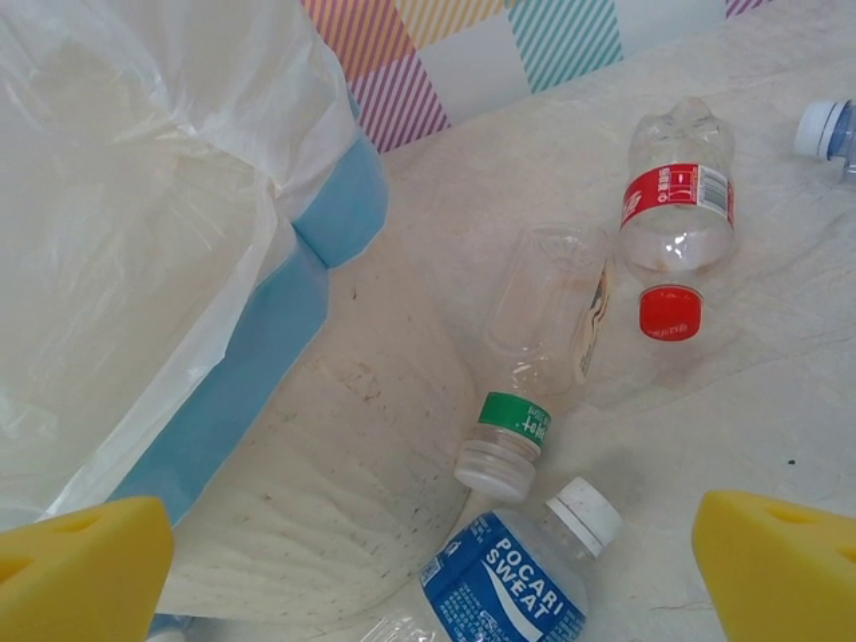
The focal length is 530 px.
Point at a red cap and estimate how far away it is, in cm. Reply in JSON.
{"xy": [670, 308], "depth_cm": 27.5}
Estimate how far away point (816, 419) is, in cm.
25.2
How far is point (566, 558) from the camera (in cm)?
23.0
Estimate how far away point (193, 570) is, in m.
0.175
